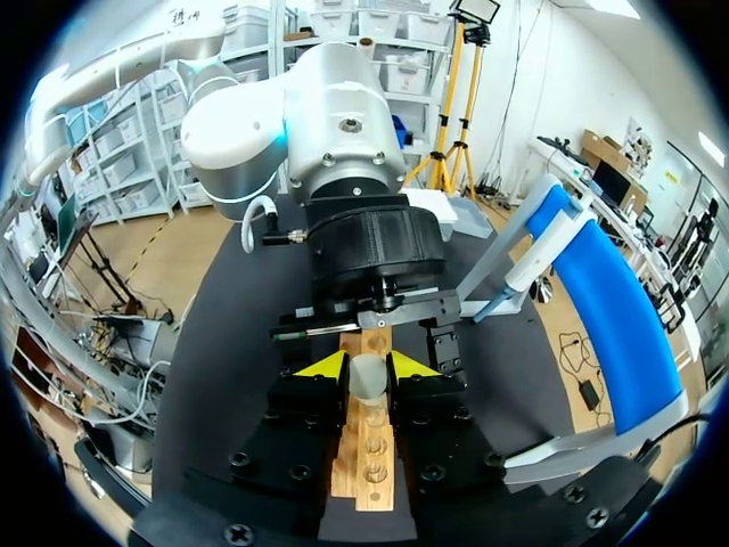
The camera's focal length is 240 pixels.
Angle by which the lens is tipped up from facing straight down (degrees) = 42 degrees
